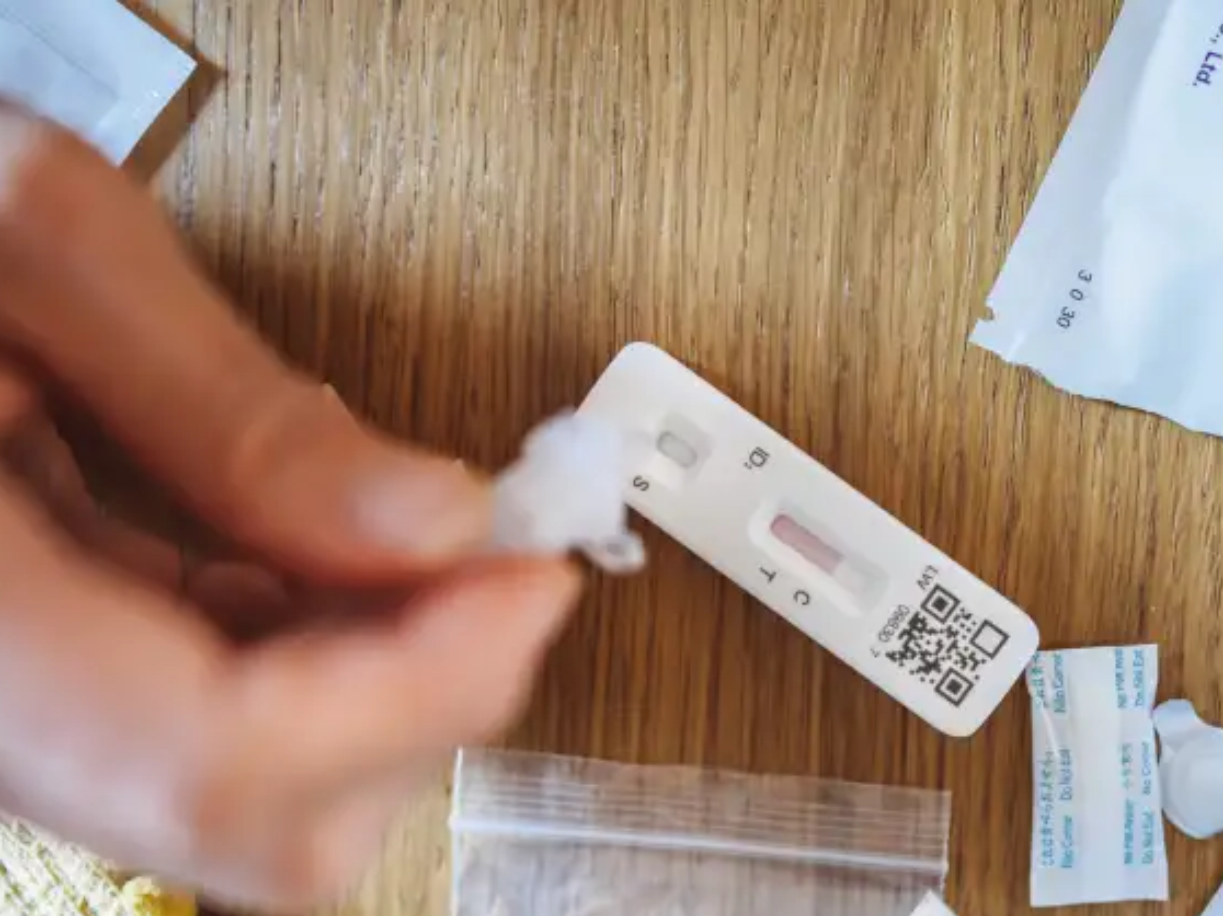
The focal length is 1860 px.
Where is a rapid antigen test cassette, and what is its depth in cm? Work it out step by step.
Location: (814, 546)
Endpoints: (599, 380), (1002, 695)
Span in the image = sqrt((1002 - 599)^2 + (695 - 380)^2) = 512 px
Physical span ≈ 7.1 cm
Distance from the camera = focal length * physical span / span in the image = 1860 * 7.1 / 512 = 25.8 cm
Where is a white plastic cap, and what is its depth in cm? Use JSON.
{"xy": [1213, 774], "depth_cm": 25.6}
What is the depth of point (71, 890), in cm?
24.7
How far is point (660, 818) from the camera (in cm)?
26.1
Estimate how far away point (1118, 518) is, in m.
0.27
